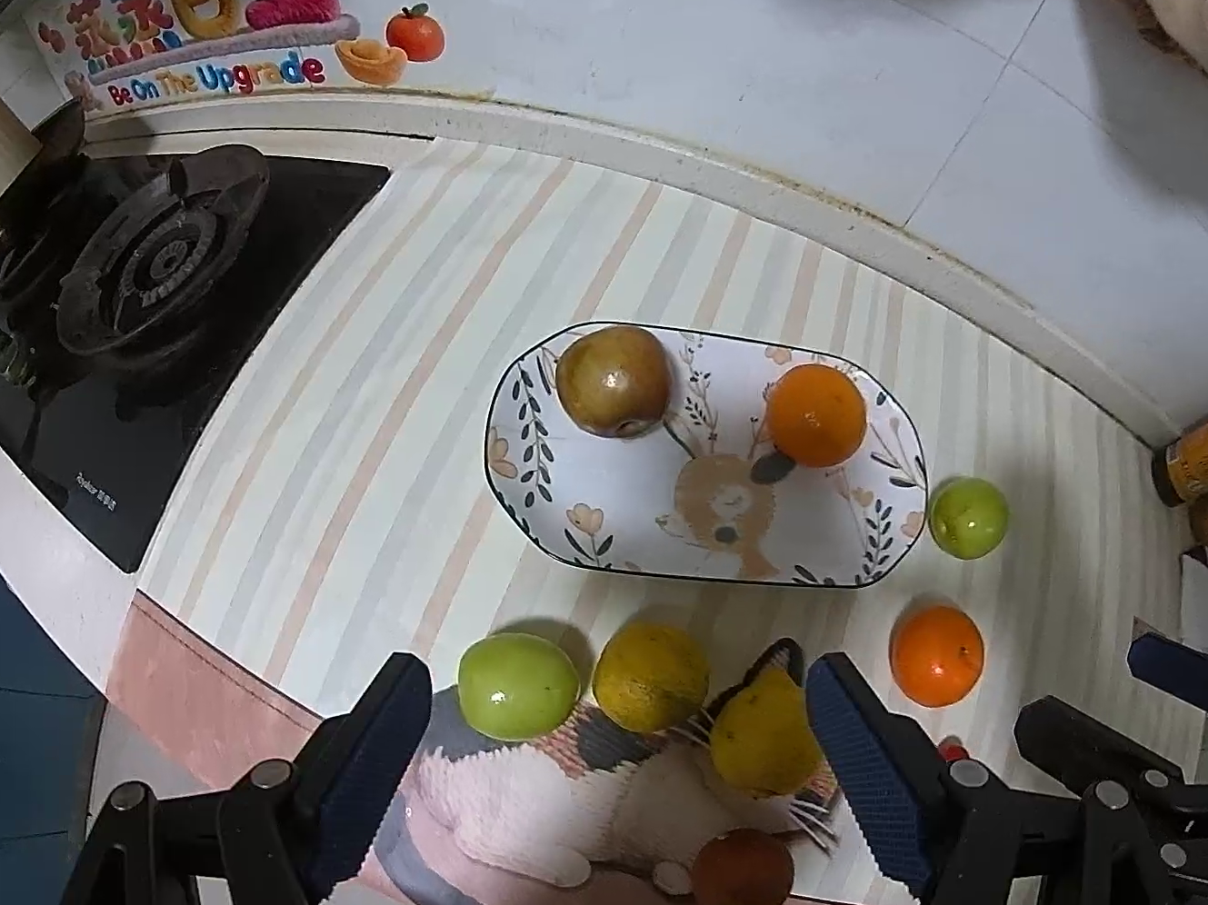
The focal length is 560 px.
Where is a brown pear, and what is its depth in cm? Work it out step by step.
Pixel: (613, 380)
Opposite edges: (554, 380), (671, 380)
Size in the image = 671 - 554 = 117 px
Actual size ~ 6.3 cm
Depth = focal length * actual size / size in the image = 560 * 6.3 / 117 = 30.2 cm
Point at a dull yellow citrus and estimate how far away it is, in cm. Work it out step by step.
Pixel: (651, 675)
Opposite edges: (626, 730), (677, 627)
Size in the image = sqrt((677 - 626)**2 + (730 - 627)**2) = 115 px
Actual size ~ 5.6 cm
Depth = focal length * actual size / size in the image = 560 * 5.6 / 115 = 27.3 cm
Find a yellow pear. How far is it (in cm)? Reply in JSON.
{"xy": [763, 734], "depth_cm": 24.5}
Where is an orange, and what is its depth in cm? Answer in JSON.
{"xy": [817, 416], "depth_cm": 30.2}
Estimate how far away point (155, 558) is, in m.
0.294
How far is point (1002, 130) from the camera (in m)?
0.251
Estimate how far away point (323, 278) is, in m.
0.371
